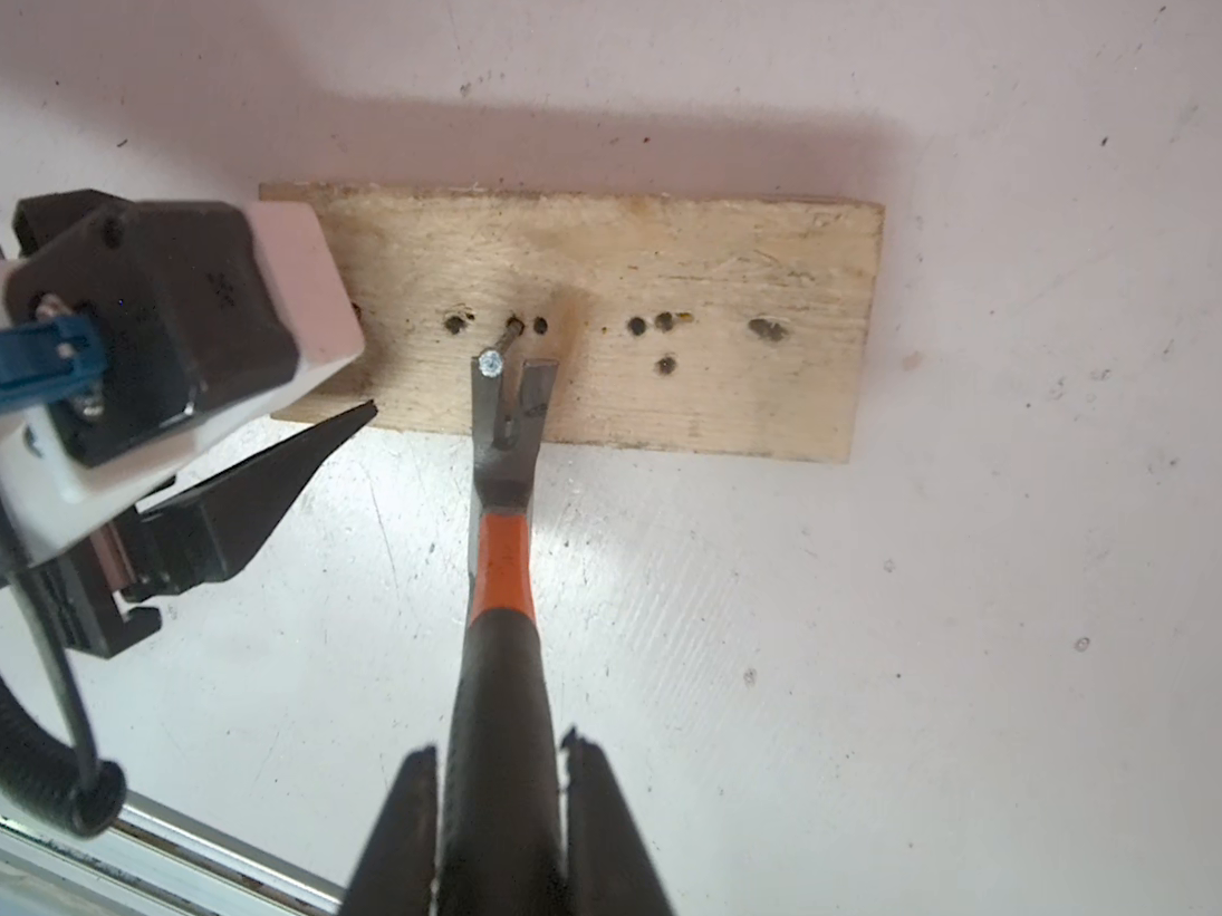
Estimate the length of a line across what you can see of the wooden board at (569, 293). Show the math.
Physical size: about 7.8 cm
Endpoints: (564, 443), (573, 194)
Size in pixels = sqrt((573 - 564)^2 + (443 - 194)^2) = 249 px
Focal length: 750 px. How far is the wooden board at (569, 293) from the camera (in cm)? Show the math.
Depth = focal length * physical size / size in pixels = 750 * 7.8 / 249 = 23.5 cm
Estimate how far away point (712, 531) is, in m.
0.300
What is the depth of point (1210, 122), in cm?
24.4
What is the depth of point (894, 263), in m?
0.267
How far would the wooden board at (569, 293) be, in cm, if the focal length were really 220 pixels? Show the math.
Depth = focal length * physical size / size in pixels = 220 * 7.8 / 249 = 6.9 cm
